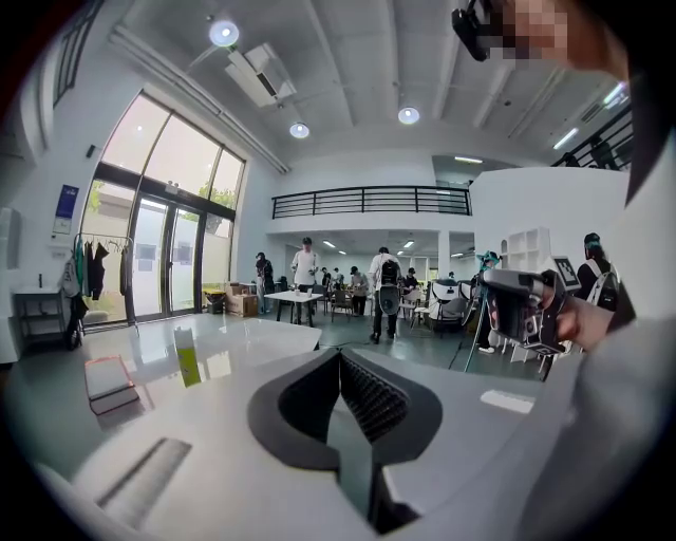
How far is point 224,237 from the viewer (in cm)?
373.9

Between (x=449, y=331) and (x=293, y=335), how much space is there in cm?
328.8

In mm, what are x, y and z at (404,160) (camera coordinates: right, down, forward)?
(2003, -3334, 4098)

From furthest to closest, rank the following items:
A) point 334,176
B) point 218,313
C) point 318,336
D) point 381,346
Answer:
point 334,176
point 218,313
point 381,346
point 318,336

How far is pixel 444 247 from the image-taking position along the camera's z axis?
3.696m

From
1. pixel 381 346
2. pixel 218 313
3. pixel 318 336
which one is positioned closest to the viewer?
pixel 318 336

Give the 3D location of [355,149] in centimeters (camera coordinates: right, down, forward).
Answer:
(55.6, -386.5, 441.3)

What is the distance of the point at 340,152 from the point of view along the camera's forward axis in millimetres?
4539

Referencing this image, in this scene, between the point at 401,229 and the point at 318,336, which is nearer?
the point at 318,336

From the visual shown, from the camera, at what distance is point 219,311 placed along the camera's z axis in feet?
10.821

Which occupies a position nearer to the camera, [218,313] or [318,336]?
[318,336]

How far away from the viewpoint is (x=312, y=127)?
167.97 inches

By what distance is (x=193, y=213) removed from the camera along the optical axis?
9.191 ft

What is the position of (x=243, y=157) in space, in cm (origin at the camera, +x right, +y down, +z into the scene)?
(-286.7, -338.4, 383.3)

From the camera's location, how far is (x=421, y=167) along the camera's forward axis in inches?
156.93

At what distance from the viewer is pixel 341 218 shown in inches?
171.56

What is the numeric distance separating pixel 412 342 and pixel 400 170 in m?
4.572

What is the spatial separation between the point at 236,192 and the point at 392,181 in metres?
4.581

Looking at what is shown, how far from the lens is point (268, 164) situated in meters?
4.640

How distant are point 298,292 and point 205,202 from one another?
10.693 feet

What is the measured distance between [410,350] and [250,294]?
12.405ft

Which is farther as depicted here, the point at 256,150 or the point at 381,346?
the point at 256,150

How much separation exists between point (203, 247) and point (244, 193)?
1888mm
